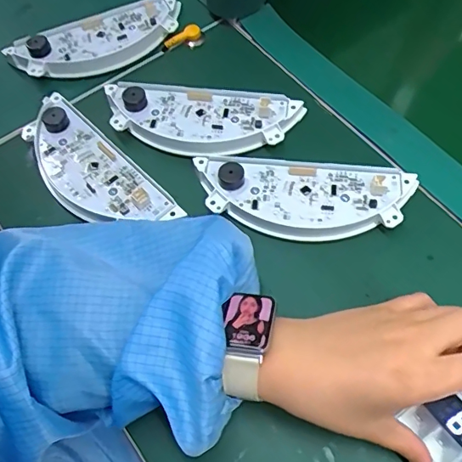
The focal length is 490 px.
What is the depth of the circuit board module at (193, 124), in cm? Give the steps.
Opposite edges: (107, 98), (305, 114)
Physical size ≈ 17.7 cm
Apparent size = √((305 − 107)² + (114 − 98)²) = 199 px
Depth = focal length × physical size ÷ apparent size = 490 × 17.7 ÷ 199 = 43.6 cm
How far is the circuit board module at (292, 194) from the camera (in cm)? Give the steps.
Opposite edges: (196, 171), (419, 187)
Physical size ≈ 18.0 cm
Apparent size = √((419 − 196)² + (187 − 171)²) = 224 px
Depth = focal length × physical size ÷ apparent size = 490 × 18.0 ÷ 224 = 39.4 cm
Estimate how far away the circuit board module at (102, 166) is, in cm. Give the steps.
Opposite edges: (44, 97), (176, 218)
Physical size ≈ 15.2 cm
Apparent size = √((176 − 44)² + (218 − 97)²) = 179 px
Depth = focal length × physical size ÷ apparent size = 490 × 15.2 ÷ 179 = 41.6 cm
